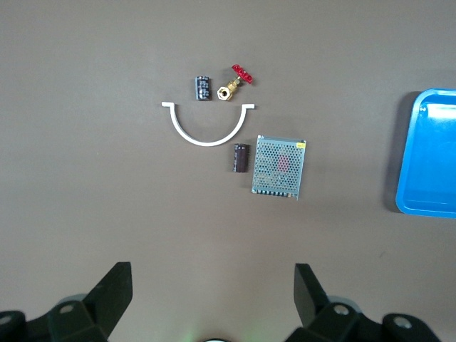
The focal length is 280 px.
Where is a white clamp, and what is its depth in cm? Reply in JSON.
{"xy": [169, 105], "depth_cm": 58.9}
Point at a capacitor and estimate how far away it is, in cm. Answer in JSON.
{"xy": [241, 149], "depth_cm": 59.3}
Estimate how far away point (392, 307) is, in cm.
66.7
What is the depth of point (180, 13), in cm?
57.5
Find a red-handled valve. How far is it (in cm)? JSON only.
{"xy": [225, 92], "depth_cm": 58.2}
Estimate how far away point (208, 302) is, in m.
0.691
